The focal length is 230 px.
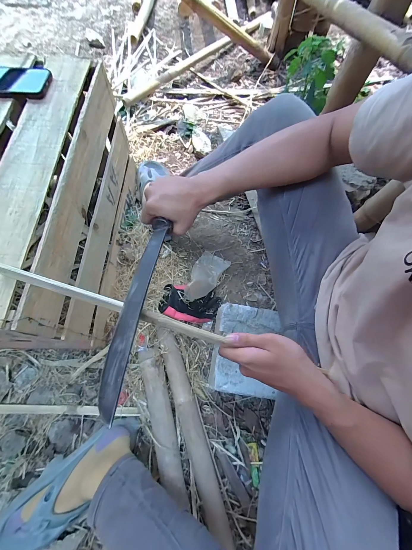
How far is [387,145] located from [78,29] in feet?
5.49

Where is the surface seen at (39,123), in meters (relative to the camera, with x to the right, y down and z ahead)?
(-0.312, -0.285, 0.430)

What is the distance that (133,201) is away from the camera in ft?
2.42

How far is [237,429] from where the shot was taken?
541mm

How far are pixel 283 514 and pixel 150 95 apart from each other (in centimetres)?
128.8

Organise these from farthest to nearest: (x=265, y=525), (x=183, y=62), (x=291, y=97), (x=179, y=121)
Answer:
(x=183, y=62) → (x=179, y=121) → (x=291, y=97) → (x=265, y=525)

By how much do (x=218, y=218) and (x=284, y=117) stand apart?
36.8 cm

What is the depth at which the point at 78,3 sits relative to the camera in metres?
1.26

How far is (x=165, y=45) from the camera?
1107 mm

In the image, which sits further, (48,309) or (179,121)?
(179,121)

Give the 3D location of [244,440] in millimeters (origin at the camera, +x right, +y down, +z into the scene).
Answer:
(91, 386, 536)

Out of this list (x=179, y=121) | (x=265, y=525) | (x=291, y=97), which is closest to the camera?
(x=265, y=525)

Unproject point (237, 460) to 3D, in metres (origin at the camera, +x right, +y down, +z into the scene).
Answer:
(0.073, 0.429, 0.531)

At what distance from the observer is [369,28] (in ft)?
1.52

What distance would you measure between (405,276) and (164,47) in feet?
4.76

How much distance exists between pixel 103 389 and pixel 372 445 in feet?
1.07

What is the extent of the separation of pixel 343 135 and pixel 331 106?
71.0 centimetres

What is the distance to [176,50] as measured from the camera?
1096 mm

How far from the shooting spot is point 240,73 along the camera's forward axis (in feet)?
3.31

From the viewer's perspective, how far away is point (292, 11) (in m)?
0.87

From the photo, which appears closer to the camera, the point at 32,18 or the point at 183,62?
the point at 183,62

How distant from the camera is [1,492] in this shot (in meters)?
0.51

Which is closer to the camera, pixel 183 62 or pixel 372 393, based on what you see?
pixel 372 393
